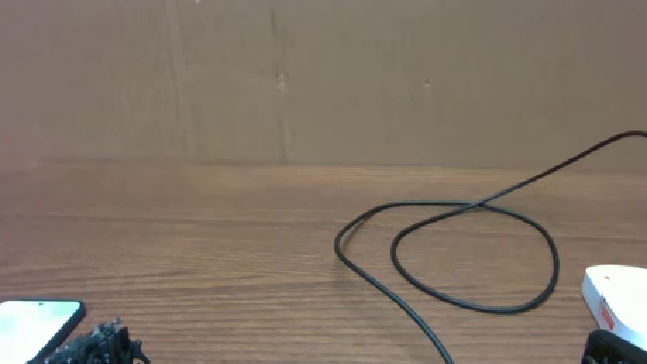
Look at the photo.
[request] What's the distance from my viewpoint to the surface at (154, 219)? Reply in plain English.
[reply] 53.4 cm or so.
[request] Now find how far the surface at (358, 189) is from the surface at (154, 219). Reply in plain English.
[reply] It comes to 24.0 cm.
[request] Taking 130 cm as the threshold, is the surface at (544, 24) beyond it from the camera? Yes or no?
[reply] No
